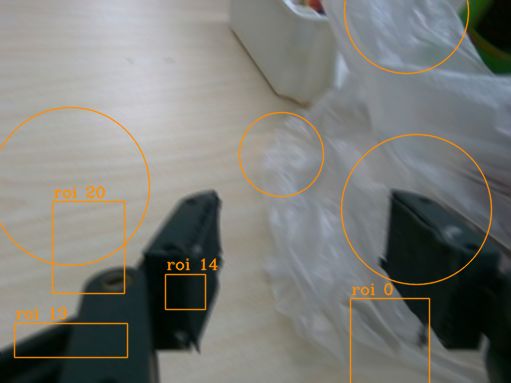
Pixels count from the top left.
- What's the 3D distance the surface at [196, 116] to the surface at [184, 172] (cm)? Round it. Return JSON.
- {"value_cm": 6}
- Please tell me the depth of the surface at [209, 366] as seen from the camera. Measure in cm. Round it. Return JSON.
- {"value_cm": 15}
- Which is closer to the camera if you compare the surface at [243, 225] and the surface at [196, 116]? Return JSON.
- {"value": "surface at [243, 225]"}
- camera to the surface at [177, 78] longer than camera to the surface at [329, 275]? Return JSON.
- {"value": true}
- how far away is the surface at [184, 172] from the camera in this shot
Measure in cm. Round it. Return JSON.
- {"value_cm": 23}
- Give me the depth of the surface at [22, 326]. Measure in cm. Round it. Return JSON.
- {"value_cm": 15}
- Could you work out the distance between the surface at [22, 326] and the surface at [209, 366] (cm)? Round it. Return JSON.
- {"value_cm": 8}
